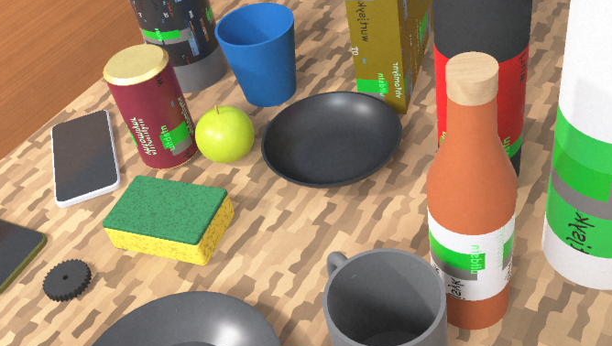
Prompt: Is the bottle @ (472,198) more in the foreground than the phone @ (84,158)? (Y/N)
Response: Y

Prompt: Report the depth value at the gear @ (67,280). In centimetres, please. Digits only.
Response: 61.7

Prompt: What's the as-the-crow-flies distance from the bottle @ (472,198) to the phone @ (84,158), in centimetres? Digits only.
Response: 47.5

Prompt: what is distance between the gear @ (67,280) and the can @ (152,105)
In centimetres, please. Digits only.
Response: 18.3

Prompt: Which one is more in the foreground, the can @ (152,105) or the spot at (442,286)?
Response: spot at (442,286)

